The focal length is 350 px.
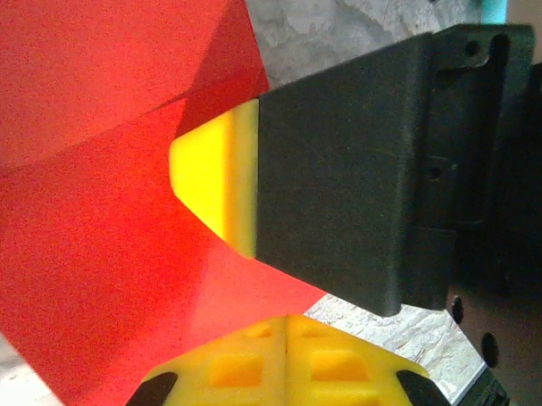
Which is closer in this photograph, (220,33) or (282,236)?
(282,236)

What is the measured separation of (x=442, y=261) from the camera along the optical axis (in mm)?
77

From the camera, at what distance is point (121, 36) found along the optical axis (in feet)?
0.297

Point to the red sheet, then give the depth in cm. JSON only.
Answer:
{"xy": [95, 256], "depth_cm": 9.7}

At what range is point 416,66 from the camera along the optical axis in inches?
2.51

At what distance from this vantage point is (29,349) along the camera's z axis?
0.298ft

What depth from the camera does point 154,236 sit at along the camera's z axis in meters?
0.105

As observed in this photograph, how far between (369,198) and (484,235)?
0.090 feet

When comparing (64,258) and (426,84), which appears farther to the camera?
(64,258)

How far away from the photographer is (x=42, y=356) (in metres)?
0.093

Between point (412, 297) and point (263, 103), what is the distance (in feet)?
0.179

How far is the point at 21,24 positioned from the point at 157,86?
0.104ft

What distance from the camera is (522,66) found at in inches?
2.65

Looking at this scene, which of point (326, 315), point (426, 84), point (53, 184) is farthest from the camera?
point (326, 315)

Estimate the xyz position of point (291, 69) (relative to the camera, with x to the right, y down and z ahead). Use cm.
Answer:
(0.7, -4.8, 12.4)

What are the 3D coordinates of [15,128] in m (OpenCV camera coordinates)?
(-0.059, -0.017, 0.081)

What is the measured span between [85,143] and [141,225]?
0.027 m

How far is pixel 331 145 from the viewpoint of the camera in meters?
0.070
